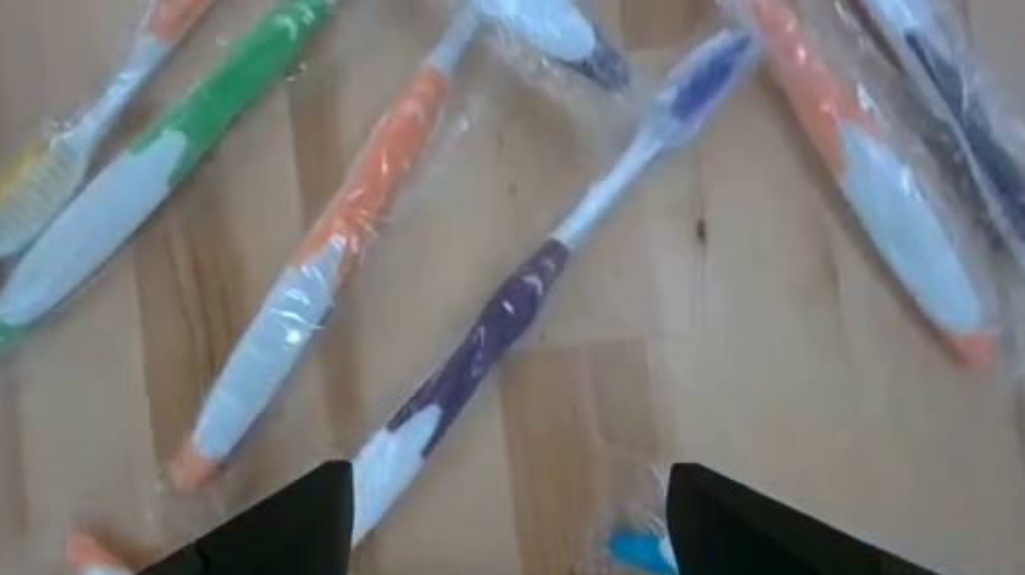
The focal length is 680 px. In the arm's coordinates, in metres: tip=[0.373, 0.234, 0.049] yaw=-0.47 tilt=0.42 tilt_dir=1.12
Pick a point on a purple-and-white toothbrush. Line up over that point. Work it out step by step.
Purple-and-white toothbrush: at (488, 351)
Spot straight below the gripper: (494, 462)
Gap right in the picture ≈ -0.002 m
Gap up in the picture ≈ 0.027 m
Picture right, in the arm's axes = (cos(yaw), sin(yaw)) = (cos(-0.47), sin(-0.47)) = (0.892, -0.453)
Picture up, in the arm's axes = (-sin(yaw), cos(yaw)) = (0.453, 0.892)
Move = gap right * picture right + gap up * picture up = -0.002 * (0.892, -0.453) + 0.027 * (0.453, 0.892) = (0.010, 0.025) m
New position = tip + move = (0.373, 0.234) + (0.010, 0.025) = (0.383, 0.259) m
Distance to move = sqrt(0.010^2 + 0.025^2) = 0.027 m
Lined up already (within 0.02 m)? 0.027 >= 0.02, so no
